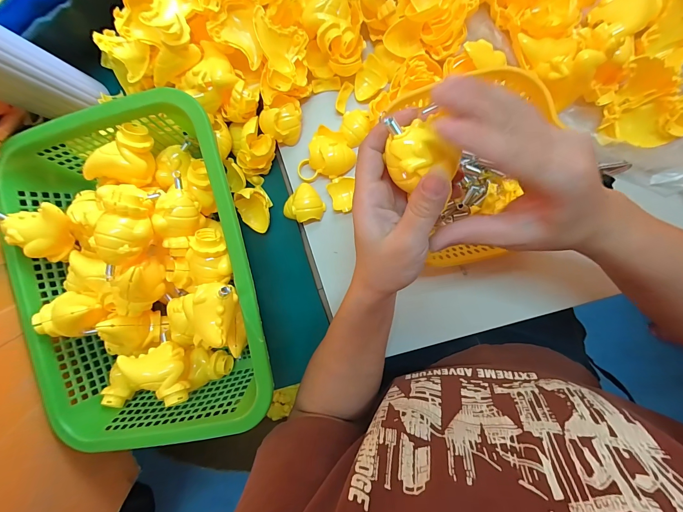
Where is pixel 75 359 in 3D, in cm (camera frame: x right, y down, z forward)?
(-31.6, 12.3, 36.1)

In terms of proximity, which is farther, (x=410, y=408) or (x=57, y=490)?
(x=57, y=490)

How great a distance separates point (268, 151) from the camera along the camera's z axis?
1.145ft

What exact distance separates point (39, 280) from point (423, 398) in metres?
0.433

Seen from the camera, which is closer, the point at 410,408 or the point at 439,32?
the point at 410,408

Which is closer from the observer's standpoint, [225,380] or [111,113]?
[111,113]

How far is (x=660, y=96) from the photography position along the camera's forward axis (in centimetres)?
29.9

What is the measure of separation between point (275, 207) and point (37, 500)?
0.395 m

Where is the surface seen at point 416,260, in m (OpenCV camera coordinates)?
(0.052, 0.003, 0.211)

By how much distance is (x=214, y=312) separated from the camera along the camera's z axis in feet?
0.906

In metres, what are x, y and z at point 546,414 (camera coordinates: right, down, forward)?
(0.161, 0.125, 0.240)

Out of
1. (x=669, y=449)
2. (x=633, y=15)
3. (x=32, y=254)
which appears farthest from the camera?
(x=32, y=254)

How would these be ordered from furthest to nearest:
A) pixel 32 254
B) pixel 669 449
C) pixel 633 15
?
pixel 32 254
pixel 633 15
pixel 669 449

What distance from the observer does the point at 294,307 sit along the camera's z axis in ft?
1.301

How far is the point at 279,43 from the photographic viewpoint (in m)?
0.330

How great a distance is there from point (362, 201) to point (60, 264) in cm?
39.2

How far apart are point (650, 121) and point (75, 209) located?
0.598 metres

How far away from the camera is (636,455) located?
0.642ft

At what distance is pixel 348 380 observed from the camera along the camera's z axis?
11.91 inches

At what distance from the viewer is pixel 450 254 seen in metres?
0.305

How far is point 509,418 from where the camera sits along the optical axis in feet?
0.819

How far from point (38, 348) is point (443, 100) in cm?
45.8

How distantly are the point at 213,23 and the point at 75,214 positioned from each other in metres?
0.238
